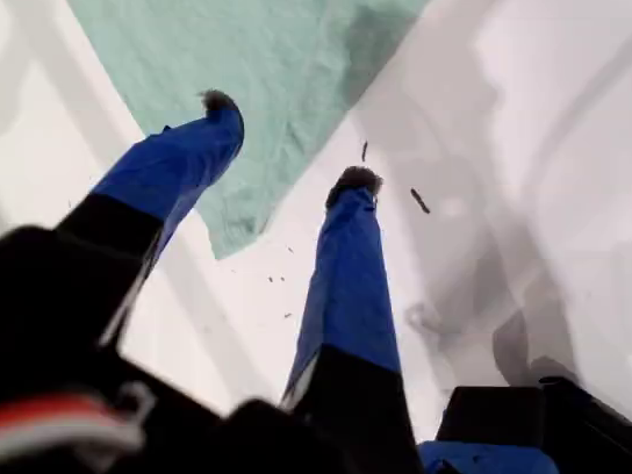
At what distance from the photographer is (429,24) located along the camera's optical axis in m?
0.272

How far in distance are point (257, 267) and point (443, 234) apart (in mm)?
124

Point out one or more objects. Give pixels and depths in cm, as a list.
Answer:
- tshirt (261, 24): 31.0 cm

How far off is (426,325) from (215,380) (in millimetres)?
168

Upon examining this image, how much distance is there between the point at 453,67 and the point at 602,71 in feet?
0.213

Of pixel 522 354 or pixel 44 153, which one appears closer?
pixel 522 354

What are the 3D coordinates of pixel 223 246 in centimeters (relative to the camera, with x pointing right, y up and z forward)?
(-6.0, -0.6, 36.8)

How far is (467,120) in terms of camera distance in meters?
0.277

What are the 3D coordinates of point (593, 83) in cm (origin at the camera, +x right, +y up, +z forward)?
(12.2, 6.8, 24.8)

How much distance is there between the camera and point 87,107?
38.1 centimetres

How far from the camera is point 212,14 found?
0.321m

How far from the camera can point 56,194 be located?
41.7 cm

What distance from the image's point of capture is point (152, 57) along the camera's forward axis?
0.347m

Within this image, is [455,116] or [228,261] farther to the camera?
[228,261]

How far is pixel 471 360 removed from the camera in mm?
315

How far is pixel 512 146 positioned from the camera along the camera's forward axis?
0.271 m

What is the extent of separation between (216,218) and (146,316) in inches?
4.13
